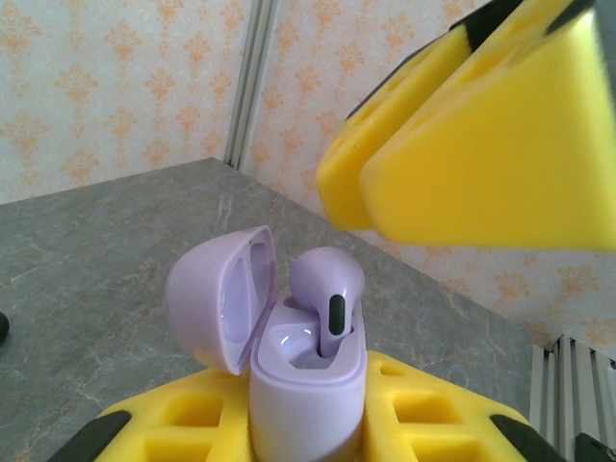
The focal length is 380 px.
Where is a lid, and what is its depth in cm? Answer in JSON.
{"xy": [221, 286], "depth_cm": 6.1}
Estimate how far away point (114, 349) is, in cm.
37.6
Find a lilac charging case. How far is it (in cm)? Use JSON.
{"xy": [229, 315], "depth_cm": 6.9}
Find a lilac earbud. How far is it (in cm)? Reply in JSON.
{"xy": [325, 279], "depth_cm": 7.7}
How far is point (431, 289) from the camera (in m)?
0.630
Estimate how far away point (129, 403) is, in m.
0.067
